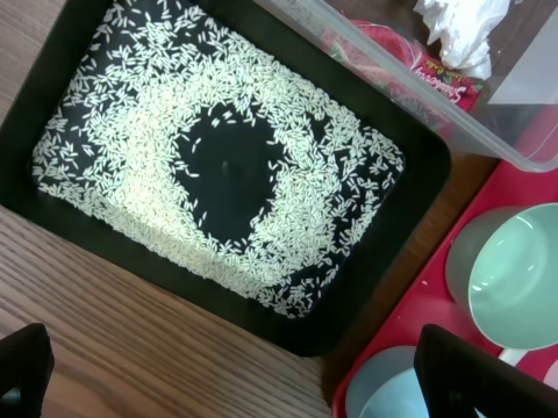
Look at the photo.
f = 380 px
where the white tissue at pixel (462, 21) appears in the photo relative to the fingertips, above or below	above
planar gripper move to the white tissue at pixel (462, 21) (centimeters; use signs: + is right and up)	(15.0, 7.6)
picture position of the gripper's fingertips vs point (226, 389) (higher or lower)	higher
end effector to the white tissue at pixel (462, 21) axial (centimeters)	20.8
